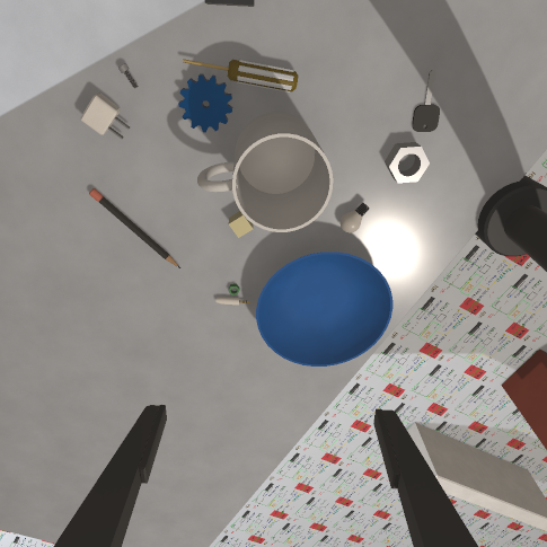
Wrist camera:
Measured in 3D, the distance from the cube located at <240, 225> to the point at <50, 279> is 25 cm.
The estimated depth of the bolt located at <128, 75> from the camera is 45 cm.
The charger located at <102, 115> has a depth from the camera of 46 cm.
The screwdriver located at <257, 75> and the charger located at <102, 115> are 16 cm apart.
